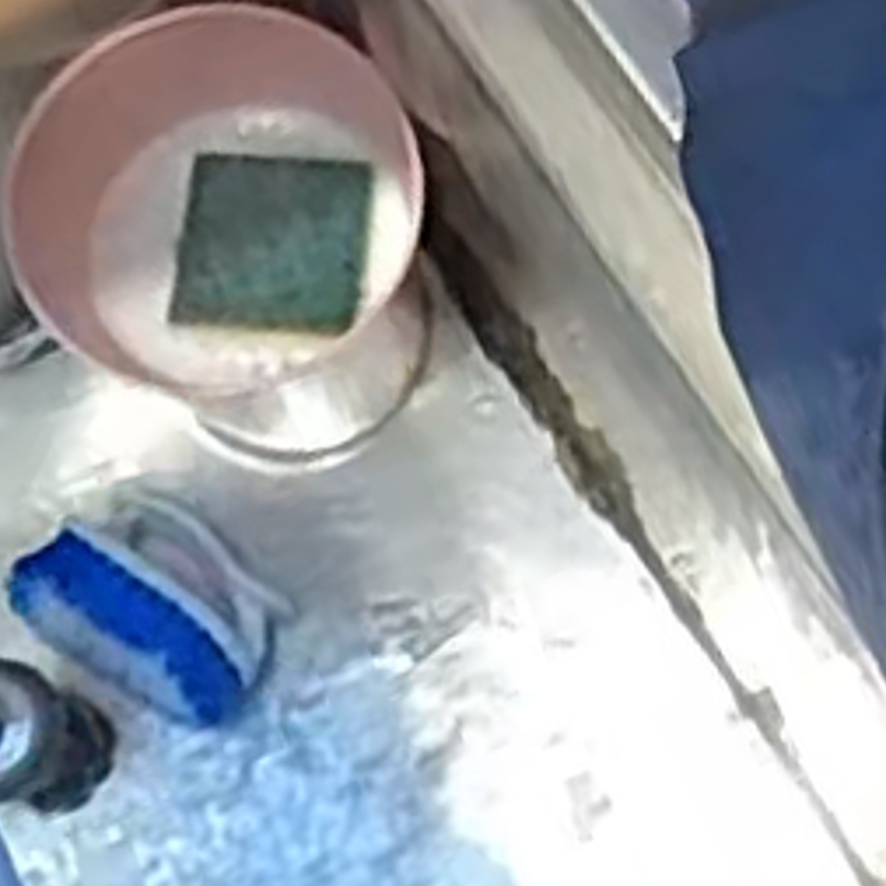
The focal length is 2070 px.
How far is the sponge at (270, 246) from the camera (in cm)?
82.2
